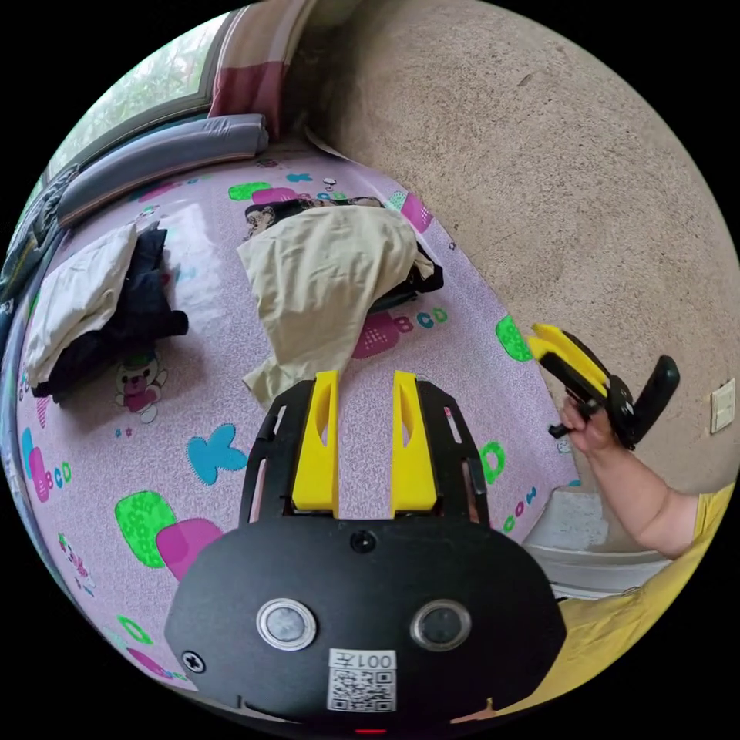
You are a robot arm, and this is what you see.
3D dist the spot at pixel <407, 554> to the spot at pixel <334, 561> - 18 mm
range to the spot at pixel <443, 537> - 46 mm
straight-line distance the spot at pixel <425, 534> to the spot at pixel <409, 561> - 8 mm
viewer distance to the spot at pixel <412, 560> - 42 mm
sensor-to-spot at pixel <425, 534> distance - 47 mm
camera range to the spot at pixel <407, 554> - 43 mm
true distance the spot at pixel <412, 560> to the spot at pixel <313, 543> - 25 mm
